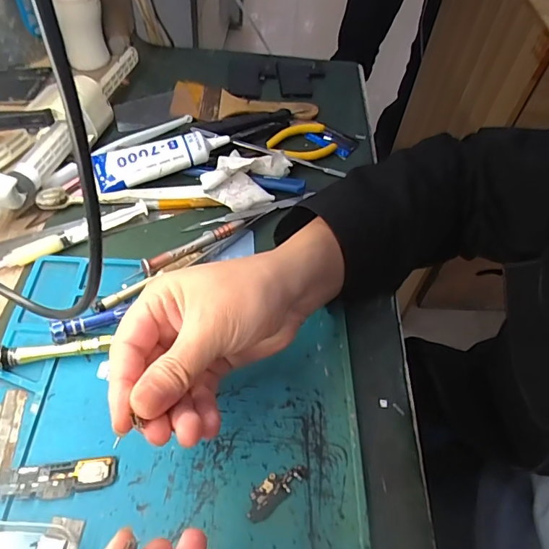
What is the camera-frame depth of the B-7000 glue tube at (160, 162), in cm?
43.2
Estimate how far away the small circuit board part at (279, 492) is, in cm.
27.4
